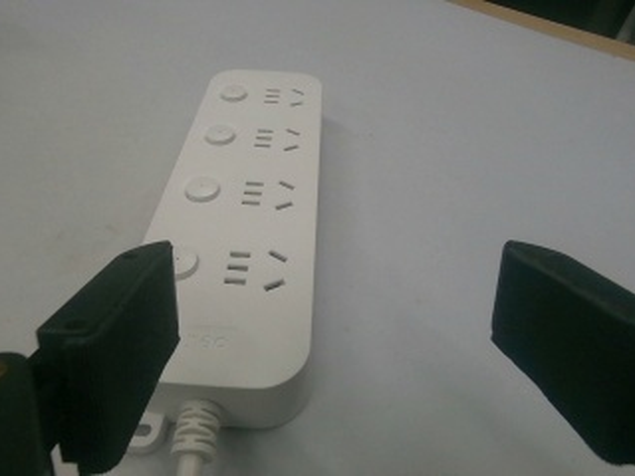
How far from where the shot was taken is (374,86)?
329mm

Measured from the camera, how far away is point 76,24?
0.38 meters

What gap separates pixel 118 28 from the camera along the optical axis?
1.227ft

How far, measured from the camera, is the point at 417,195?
0.803ft

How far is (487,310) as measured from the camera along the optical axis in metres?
0.19

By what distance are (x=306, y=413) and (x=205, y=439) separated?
42 mm

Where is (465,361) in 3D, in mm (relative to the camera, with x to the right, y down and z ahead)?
(58, 49, 175)

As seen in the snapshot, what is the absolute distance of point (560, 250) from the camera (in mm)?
224

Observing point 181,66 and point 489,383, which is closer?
point 489,383

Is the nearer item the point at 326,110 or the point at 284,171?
the point at 284,171

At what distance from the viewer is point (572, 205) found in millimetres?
249

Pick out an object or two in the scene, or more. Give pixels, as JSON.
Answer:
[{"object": "thick white cord", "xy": [195, 441]}]

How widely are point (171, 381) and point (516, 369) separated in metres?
0.13

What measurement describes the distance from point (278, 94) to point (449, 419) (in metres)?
0.19

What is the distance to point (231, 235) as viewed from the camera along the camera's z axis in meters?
0.17

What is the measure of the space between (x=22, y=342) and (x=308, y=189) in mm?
132

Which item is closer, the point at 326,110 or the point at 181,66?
the point at 326,110

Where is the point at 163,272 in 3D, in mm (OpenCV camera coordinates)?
(-31, 7, 85)
